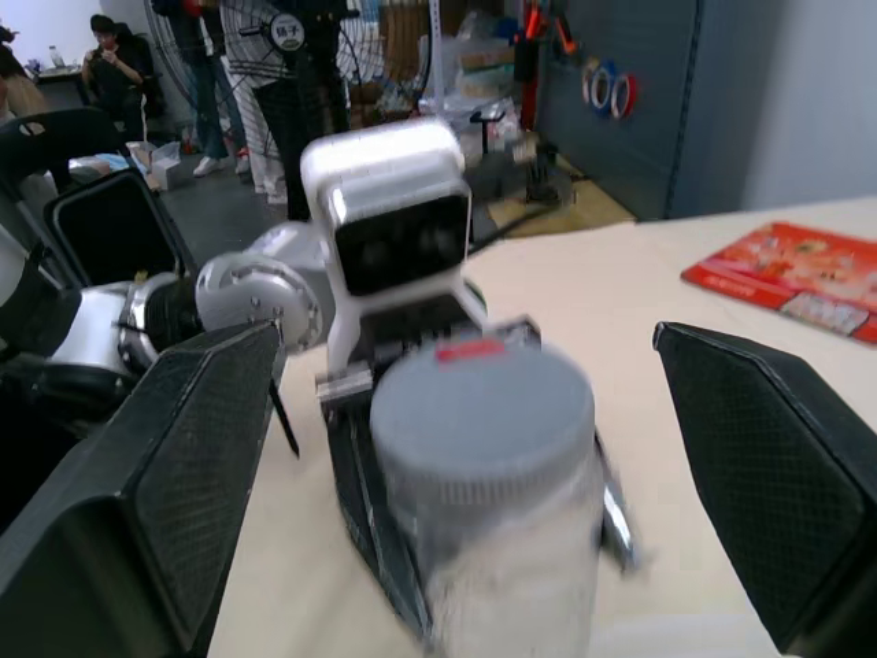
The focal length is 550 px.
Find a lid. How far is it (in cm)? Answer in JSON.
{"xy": [483, 421], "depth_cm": 10.3}
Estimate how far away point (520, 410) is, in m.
0.105
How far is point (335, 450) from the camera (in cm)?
16.4
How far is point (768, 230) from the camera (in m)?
0.634
